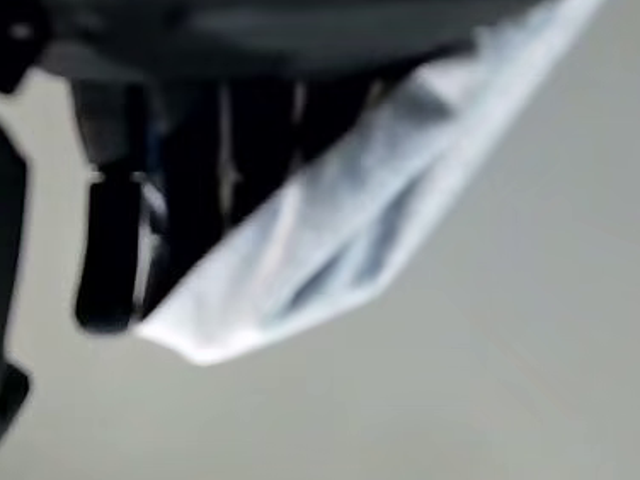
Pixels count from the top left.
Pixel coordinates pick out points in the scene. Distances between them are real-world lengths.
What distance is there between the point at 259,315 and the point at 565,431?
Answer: 51.6 centimetres
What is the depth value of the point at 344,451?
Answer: 57.0 centimetres
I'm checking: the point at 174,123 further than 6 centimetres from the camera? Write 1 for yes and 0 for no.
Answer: 1
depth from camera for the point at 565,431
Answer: 53.0 centimetres
